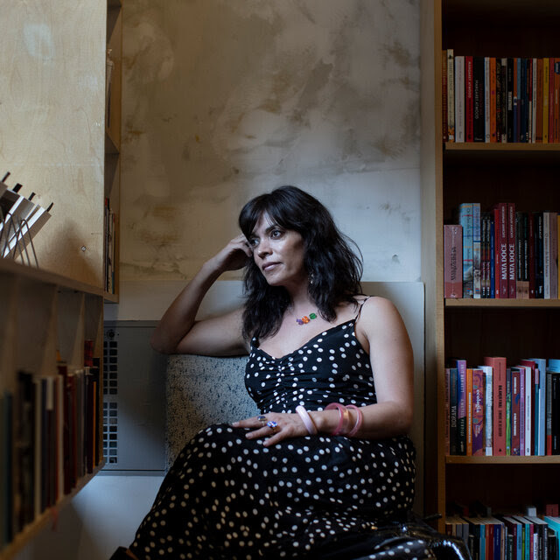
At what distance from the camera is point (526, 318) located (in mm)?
2100

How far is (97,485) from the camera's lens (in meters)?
2.02

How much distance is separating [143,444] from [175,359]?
12.3 inches

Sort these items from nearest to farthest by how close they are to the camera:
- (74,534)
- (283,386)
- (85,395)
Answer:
(85,395) < (283,386) < (74,534)

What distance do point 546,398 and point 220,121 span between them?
1.36 metres

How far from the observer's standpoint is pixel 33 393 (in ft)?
3.01

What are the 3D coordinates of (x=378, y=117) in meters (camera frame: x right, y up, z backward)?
(0.33, 0.55, -2.13)

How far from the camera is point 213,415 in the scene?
1942 mm

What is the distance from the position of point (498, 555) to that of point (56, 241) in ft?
5.03

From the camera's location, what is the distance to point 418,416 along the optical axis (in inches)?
79.2

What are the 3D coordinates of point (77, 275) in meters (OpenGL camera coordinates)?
(-0.53, 0.01, -1.63)

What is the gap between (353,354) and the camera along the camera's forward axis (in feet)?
5.49

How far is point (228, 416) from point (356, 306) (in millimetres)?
544

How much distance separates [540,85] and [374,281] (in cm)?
79

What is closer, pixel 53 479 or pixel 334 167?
pixel 53 479

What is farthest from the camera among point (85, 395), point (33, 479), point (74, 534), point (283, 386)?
point (74, 534)

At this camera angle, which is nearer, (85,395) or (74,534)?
(85,395)

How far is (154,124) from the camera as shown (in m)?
2.13

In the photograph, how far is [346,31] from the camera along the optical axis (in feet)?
7.03

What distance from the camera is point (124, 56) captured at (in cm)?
214

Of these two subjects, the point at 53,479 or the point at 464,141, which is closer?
the point at 53,479

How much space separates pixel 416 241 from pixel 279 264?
60 cm

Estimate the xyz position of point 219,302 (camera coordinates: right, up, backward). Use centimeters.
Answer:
(-20, -7, -206)
